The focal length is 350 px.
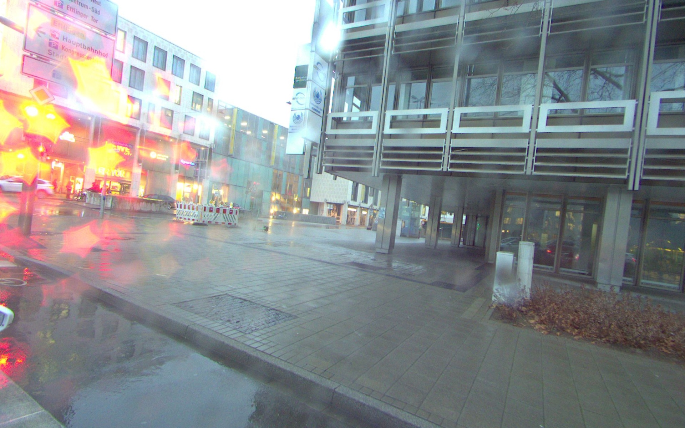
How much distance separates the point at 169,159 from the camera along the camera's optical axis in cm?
5176

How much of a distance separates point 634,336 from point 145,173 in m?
56.2

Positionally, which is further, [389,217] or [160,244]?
[389,217]

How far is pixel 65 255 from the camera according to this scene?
7471 mm

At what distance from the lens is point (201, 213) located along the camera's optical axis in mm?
21247

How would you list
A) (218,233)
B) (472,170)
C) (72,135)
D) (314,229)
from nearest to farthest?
(472,170) → (218,233) → (314,229) → (72,135)

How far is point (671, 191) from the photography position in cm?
1047

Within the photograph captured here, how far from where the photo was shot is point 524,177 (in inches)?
454

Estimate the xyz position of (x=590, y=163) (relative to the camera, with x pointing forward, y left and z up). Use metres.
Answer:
(9.94, -6.95, 1.63)

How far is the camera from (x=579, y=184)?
11.3m

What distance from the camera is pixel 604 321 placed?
219 inches

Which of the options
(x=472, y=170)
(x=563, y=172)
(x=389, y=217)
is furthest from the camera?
(x=389, y=217)

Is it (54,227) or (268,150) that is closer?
(54,227)

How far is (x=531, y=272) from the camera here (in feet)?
23.7

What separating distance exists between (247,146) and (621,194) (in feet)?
197

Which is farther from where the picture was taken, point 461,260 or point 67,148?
point 67,148

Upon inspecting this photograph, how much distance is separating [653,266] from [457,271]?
77.6 feet

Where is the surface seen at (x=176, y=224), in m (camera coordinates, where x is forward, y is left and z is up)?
(19.87, 9.46, -0.04)

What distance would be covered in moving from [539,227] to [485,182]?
3332 mm

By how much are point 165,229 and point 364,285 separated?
33.3ft

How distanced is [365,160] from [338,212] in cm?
6678

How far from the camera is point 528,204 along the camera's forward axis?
14.2 m

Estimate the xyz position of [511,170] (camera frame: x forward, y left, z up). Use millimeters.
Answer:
(11594, -5510, 1676)
